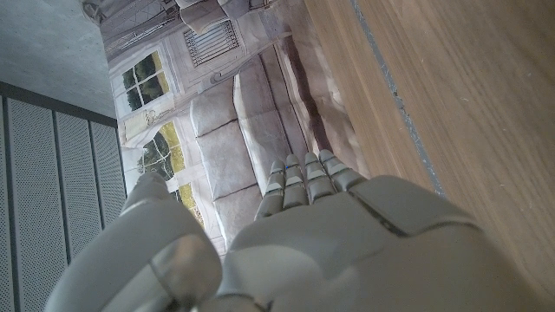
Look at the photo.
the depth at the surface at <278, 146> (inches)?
22.3 in
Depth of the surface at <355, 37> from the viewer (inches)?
14.9 in
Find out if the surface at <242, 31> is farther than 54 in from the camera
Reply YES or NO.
NO
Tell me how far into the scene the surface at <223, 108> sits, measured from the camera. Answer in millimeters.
589 mm
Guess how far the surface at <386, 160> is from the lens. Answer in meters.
0.416 m
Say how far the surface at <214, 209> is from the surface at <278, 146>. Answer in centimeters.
25.5 cm
